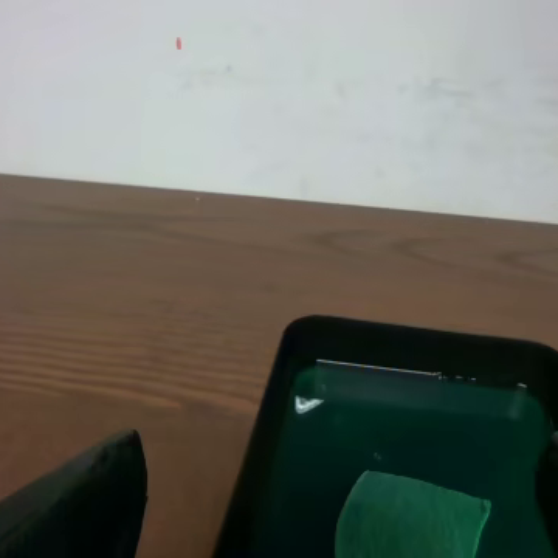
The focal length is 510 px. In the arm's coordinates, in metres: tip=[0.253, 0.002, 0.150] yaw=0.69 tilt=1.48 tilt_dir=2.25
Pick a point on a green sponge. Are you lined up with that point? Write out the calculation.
Green sponge: at (406, 518)
Going straight down, the gripper lands: below the picture
Offset right in the picture ≈ 0.042 m
Offset up in the picture ≈ 0.078 m
Picture right, in the arm's axes = (cos(yaw), sin(yaw)) = (cos(0.69), sin(0.69)) = (0.771, 0.637)
Picture up, in the arm's axes = (-sin(yaw), cos(yaw)) = (-0.637, 0.771)
Move = offset right × picture right + offset up × picture up = 0.042 × (0.771, 0.637) + 0.078 × (-0.637, 0.771) = (-0.017, 0.087) m
New position = tip + move = (0.253, 0.002) + (-0.017, 0.087) = (0.236, 0.089) m
Distance to move = √((-0.017)² + 0.087²) = 0.089 m
Lined up (within 0.02 m)? 0.089 ≥ 0.02, so no
